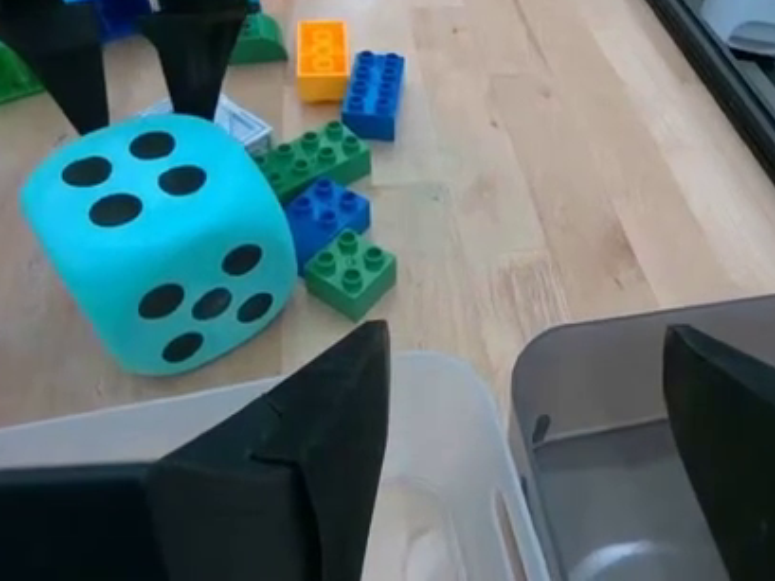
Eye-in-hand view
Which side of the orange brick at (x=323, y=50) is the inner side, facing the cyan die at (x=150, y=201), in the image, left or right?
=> left
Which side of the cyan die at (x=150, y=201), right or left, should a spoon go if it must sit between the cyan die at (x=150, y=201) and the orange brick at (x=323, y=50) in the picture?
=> right
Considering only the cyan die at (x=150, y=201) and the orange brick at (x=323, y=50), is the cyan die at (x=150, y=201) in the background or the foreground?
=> the foreground
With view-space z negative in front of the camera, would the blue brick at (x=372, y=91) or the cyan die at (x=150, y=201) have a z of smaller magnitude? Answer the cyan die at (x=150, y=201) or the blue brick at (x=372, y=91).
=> the cyan die
